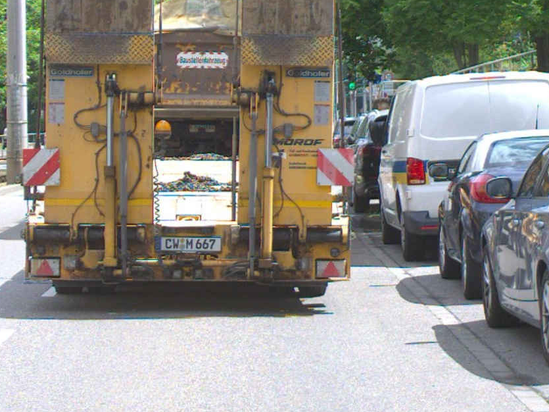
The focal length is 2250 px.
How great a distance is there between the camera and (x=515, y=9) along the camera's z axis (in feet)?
89.9

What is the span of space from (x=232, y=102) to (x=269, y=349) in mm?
12900

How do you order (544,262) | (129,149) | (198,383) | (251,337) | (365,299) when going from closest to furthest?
(198,383), (544,262), (251,337), (129,149), (365,299)

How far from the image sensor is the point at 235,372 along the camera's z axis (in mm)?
13961

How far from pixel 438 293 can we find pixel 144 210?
373cm

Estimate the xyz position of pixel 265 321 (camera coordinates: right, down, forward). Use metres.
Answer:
(-0.07, 0.87, 17.01)

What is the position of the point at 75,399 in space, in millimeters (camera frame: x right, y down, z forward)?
(-1088, 1050, 12330)

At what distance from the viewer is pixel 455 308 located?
18.4 metres

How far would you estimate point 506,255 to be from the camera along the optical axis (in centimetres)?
1639

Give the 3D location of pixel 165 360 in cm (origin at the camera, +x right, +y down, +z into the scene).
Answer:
(-69, 97, 1436)

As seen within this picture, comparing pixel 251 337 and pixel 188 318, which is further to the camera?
pixel 188 318

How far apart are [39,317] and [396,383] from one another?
465cm

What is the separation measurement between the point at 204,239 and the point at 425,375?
3850 mm

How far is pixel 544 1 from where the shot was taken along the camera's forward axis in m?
27.1

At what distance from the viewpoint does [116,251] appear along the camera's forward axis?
17.2 meters

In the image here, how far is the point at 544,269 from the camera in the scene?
14.7 metres

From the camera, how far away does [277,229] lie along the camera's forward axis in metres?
17.1

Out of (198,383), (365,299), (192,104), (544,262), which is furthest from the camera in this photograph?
(192,104)

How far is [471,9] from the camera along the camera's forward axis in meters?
27.7

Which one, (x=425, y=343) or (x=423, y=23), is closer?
(x=425, y=343)

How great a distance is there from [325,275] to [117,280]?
62.9 inches

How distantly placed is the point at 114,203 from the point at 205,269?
2.80 feet

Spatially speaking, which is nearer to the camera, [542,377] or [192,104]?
[542,377]
